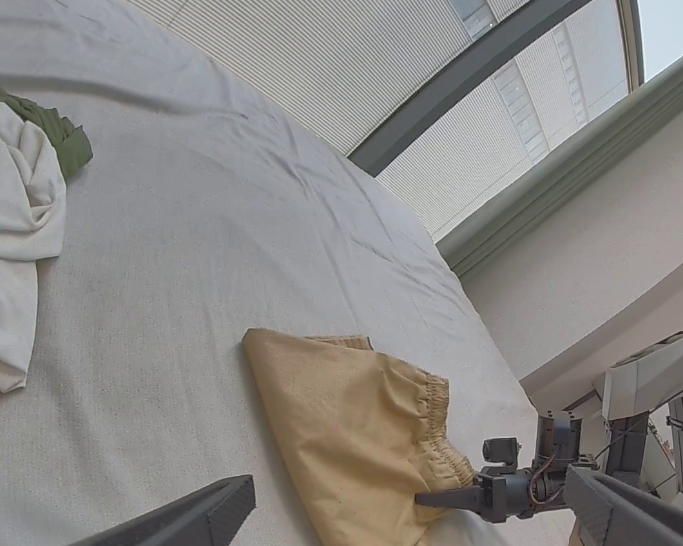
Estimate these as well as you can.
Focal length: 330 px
farther object (the spot at pixel (638,286) | the spot at pixel (211,175)) = spot at pixel (638,286)
farther object (the spot at pixel (513,55) | the spot at pixel (647,144)) = spot at pixel (647,144)
farther object (the spot at pixel (615,117) | the spot at pixel (352,281)) = spot at pixel (615,117)
true distance the spot at pixel (211,175) to the spot at pixel (647,144) (metres) = 2.48
